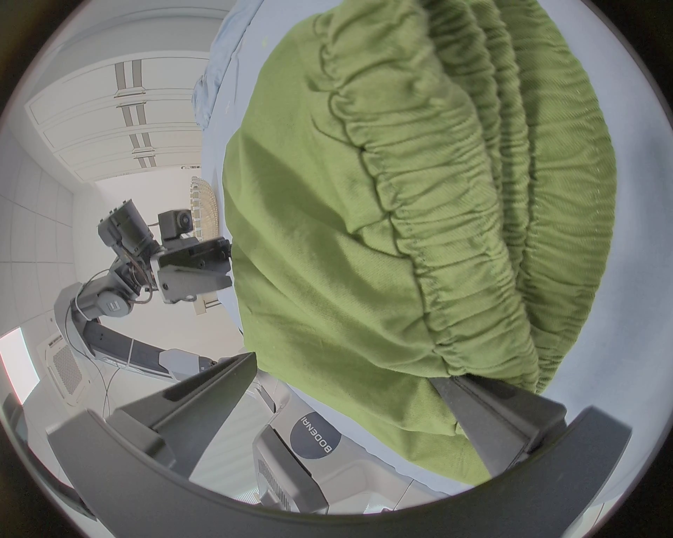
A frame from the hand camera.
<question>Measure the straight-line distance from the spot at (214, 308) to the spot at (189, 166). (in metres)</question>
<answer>2.29 m.</answer>
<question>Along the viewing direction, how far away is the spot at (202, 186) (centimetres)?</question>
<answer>42 cm.</answer>
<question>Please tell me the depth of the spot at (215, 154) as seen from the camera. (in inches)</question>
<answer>18 in.</answer>
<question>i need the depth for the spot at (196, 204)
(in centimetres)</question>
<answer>40 cm.</answer>
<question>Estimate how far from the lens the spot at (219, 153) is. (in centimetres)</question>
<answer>39 cm.</answer>
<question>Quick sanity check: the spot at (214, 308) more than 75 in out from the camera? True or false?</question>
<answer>True.</answer>
